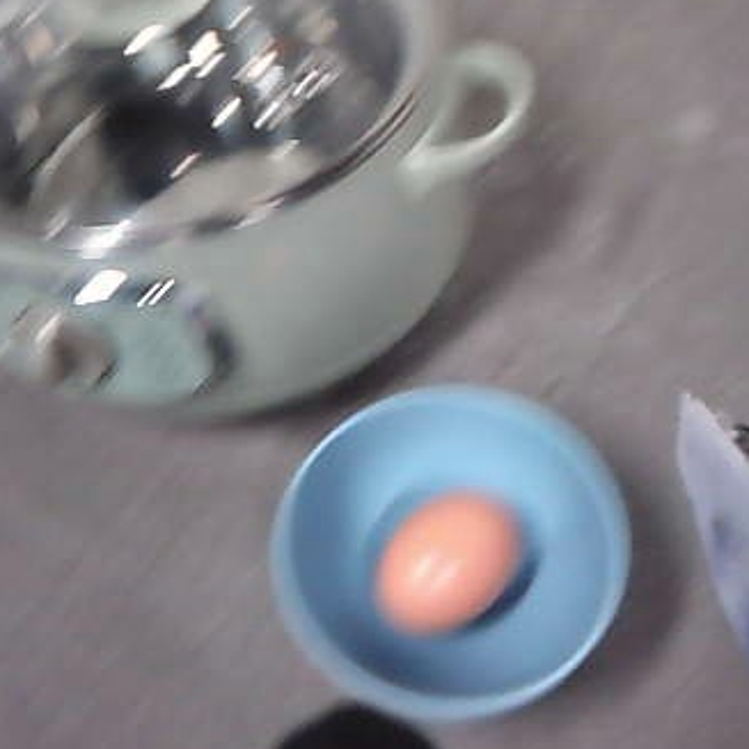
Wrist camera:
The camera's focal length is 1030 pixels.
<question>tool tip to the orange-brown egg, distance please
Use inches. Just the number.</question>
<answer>10.1</answer>
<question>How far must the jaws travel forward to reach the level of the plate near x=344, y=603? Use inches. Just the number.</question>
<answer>7.6</answer>
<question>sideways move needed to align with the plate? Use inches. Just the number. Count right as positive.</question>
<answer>0.1</answer>
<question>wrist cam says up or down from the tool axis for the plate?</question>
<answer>down</answer>
